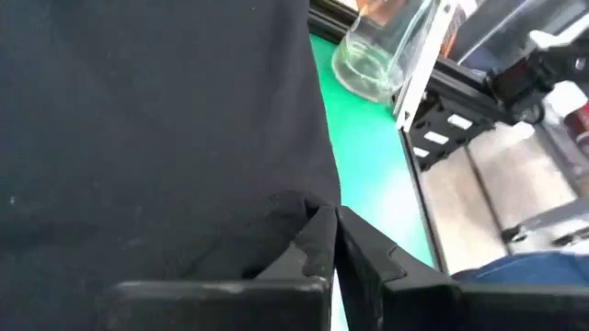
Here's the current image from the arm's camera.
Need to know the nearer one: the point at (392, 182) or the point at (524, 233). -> the point at (392, 182)
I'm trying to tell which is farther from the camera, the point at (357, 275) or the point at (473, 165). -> the point at (473, 165)
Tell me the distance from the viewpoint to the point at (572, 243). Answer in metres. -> roughly 1.9 m
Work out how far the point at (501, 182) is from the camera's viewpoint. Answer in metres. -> roughly 2.2 m
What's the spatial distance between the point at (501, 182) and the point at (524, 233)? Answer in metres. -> roughly 0.5 m
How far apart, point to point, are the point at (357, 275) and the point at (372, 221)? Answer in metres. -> roughly 0.2 m
